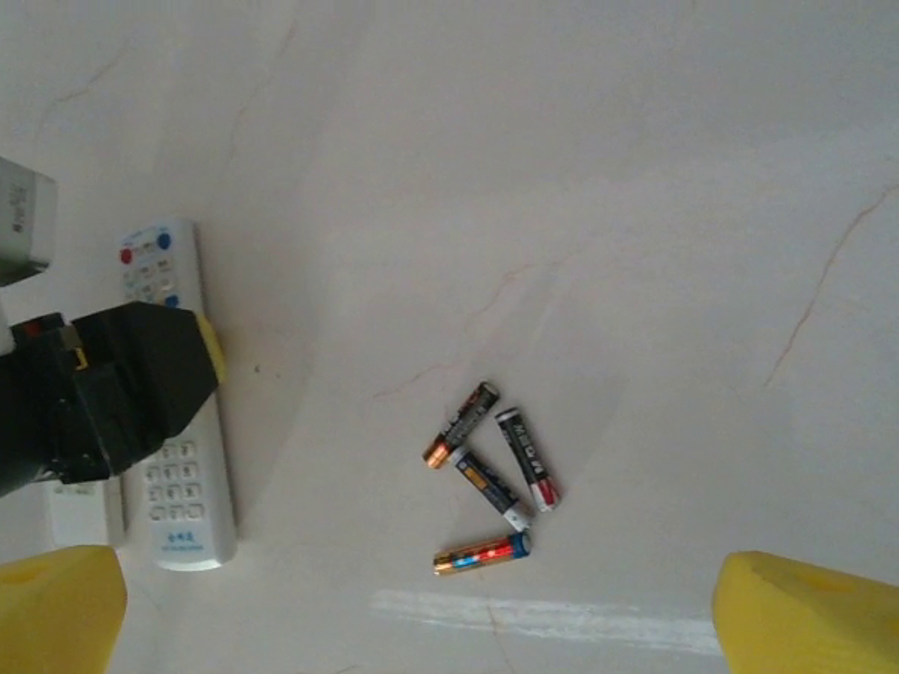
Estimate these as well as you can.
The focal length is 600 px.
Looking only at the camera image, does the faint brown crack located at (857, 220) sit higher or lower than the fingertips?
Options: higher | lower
higher
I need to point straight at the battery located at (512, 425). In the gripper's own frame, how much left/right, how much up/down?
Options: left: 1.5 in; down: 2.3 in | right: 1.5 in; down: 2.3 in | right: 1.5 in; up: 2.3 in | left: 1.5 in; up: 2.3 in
right: 1.5 in; down: 2.3 in
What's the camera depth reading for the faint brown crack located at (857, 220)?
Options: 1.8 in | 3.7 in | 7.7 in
7.7 in
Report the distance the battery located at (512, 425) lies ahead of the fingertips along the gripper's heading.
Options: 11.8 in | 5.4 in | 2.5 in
5.4 in
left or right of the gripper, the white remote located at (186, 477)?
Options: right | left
left
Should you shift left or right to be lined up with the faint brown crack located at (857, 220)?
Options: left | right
right
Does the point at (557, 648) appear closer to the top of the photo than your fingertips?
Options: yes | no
no
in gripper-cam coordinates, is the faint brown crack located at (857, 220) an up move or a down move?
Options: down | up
up
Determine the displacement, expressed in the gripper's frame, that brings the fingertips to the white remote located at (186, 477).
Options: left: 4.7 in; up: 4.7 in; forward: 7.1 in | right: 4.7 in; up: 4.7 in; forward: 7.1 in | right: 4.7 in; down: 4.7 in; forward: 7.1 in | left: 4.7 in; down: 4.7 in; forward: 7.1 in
left: 4.7 in; down: 4.7 in; forward: 7.1 in
